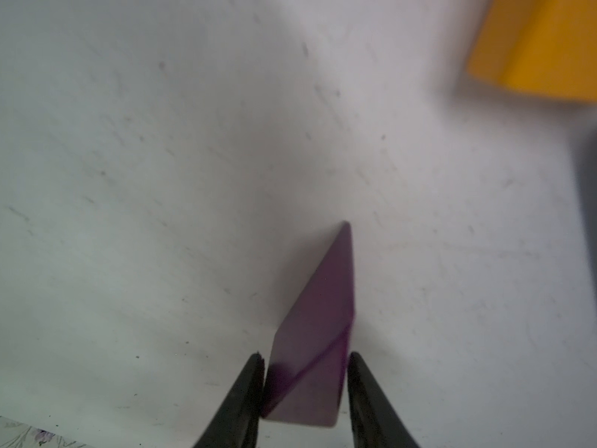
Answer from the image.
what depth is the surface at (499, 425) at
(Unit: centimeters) Depth: 13.4 centimeters.
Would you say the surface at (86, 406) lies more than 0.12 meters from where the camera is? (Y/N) Y
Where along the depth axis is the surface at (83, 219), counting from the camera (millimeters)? 86 millimeters, roughly.
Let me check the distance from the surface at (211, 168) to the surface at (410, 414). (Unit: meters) Around 0.163 meters, point to point.
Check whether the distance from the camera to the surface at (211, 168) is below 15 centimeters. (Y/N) Y
